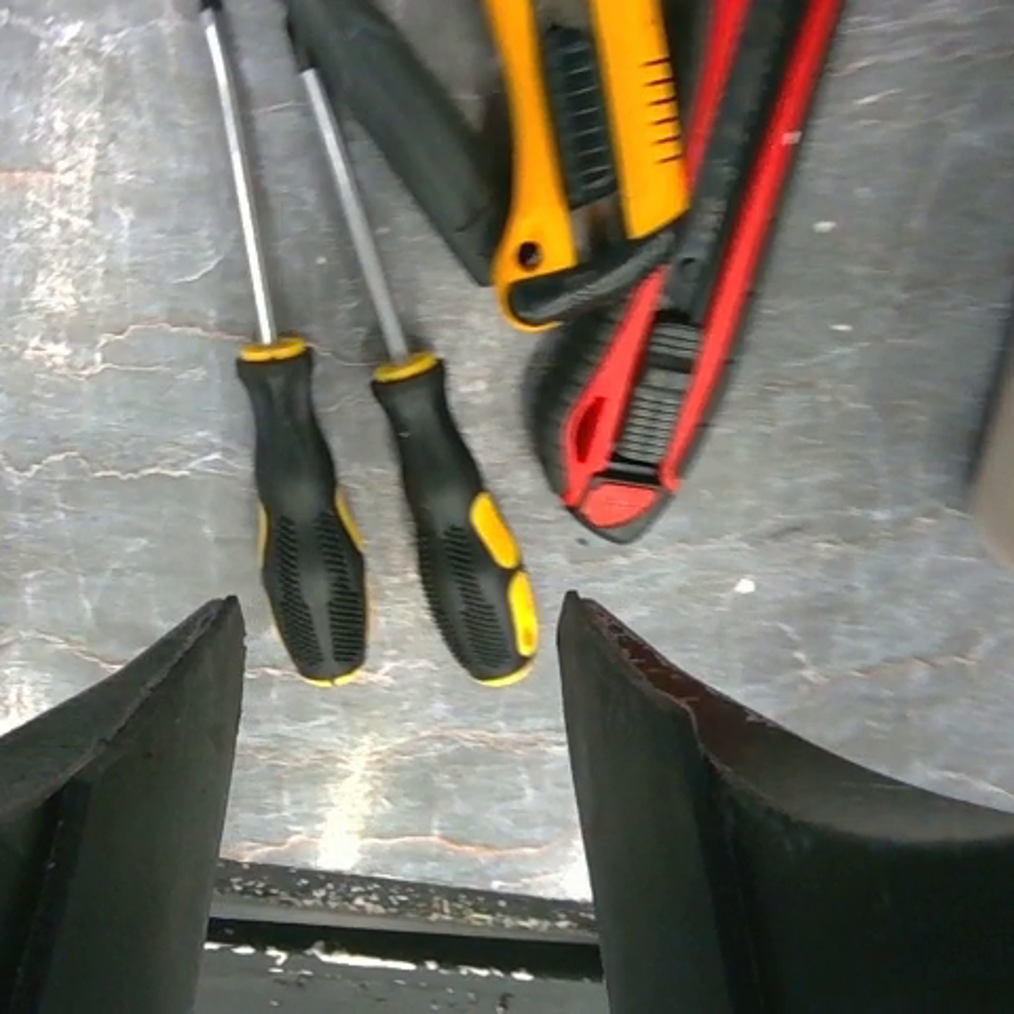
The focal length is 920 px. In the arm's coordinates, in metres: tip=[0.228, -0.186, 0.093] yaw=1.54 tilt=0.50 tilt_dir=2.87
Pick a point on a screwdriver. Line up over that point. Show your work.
Screwdriver: at (309, 539)
Spot straight below the gripper: (361, 458)
Gap right in the image: about -0.014 m
Gap up in the image: about -0.011 m
Image right, in the arm's axes = (cos(yaw), sin(yaw)) = (cos(1.54), sin(1.54)) = (0.031, 1.000)
Image up, in the arm's axes = (-sin(yaw), cos(yaw)) = (-1.000, 0.031)
Move = gap right * image right + gap up * image up = -0.014 * (0.031, 1.000) + (-0.011) * (-1.000, 0.031) = (0.011, -0.014) m
Target = tip + move = (0.228, -0.186) + (0.011, -0.014) = (0.239, -0.200) m
Length of the move = sqrt(0.011^2 + (-0.014)^2) = 0.018 m
Lined up before the move (within 0.02 m)? 0.018 < 0.02, so yes
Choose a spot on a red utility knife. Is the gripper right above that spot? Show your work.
Red utility knife: at (645, 358)
Spot straight below the gripper: (361, 458)
Gap right in the image: about 0.061 m
Gap up in the image: about 0.028 m
Image right, in the arm's axes = (cos(yaw), sin(yaw)) = (cos(1.54), sin(1.54)) = (0.031, 1.000)
Image up, in the arm's axes = (-sin(yaw), cos(yaw)) = (-1.000, 0.031)
Move = gap right * image right + gap up * image up = 0.061 * (0.031, 1.000) + 0.028 * (-1.000, 0.031) = (-0.026, 0.062) m
Target = tip + move = (0.228, -0.186) + (-0.026, 0.062) = (0.202, -0.124) m
Length of the move = sqrt((-0.026)^2 + 0.062^2) = 0.067 m
Lined up (within 0.02 m)? 0.067 >= 0.02, so no
